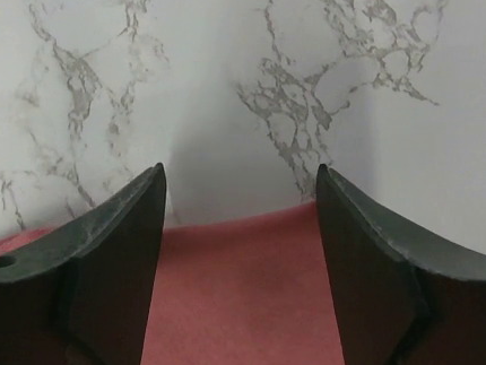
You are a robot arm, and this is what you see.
The cloth at pixel (241, 309) lies roughly 48 mm from the fingertips.
